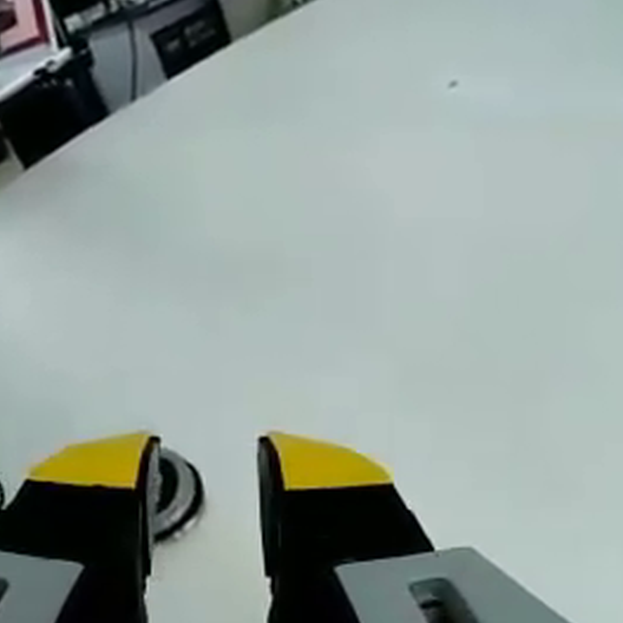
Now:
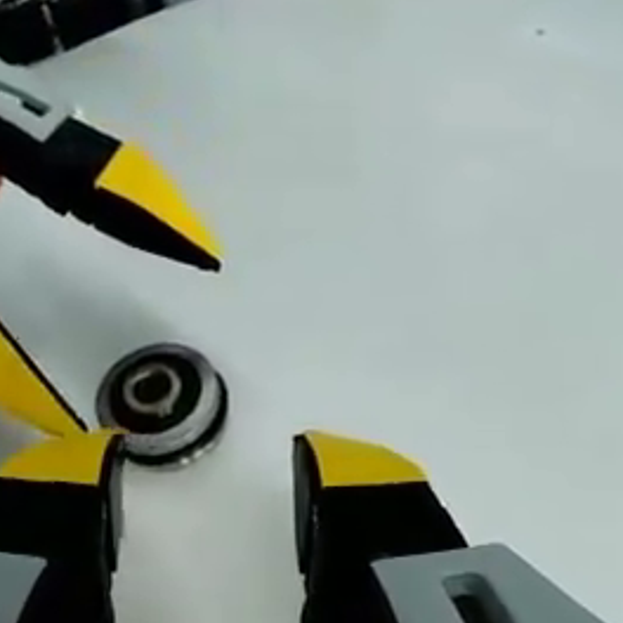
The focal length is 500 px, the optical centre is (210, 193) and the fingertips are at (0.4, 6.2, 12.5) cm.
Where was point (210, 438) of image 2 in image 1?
[193, 514]
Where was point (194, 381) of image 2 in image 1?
[173, 473]
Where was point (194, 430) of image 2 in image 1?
[179, 510]
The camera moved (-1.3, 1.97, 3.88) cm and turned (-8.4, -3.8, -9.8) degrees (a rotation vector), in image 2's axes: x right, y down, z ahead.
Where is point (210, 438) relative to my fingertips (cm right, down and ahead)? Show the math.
Same point in image 1: (193, 514)
Lens distortion: too large to triangulate
Depth: about 14.4 cm
Right of the camera: about 0.0 cm
Down from the camera: about 7.7 cm
Offset = (right, down, depth) - fingertips = (0.0, 7.7, 14.4) - (0.4, 6.2, 12.5) = (-0.4, 1.5, 1.9) cm
Between the fingers? no
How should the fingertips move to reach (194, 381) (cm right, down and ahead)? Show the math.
Same point in image 1: (173, 473)
Lens distortion: too large to triangulate
Depth: about 15.1 cm
Right of the camera: about -0.5 cm
Down from the camera: about 6.0 cm
Offset = (right, down, depth) - fingertips = (-0.5, 6.0, 15.1) - (0.4, 6.2, 12.5) = (-0.9, -0.2, 2.6) cm
Between the fingers? no
